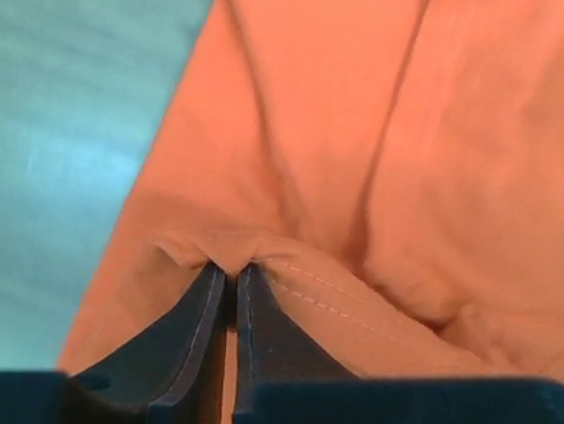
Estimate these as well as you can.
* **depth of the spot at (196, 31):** 228 mm
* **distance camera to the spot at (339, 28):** 226 mm
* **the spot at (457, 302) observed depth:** 228 mm
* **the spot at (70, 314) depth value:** 226 mm
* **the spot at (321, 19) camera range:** 225 mm
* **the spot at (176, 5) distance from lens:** 227 mm
